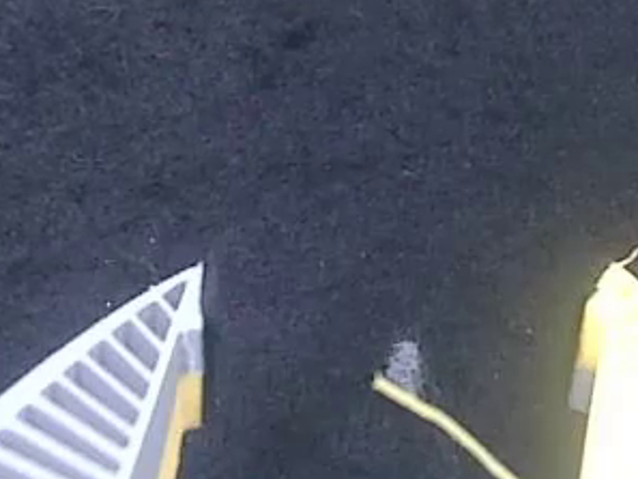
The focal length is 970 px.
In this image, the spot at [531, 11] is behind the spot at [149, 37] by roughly 4.4 cm.
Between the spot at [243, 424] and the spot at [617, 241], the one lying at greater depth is the spot at [617, 241].
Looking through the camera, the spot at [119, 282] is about 18.4 cm away.
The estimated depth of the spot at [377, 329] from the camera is 20.1 cm.
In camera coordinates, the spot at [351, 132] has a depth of 21.4 cm.
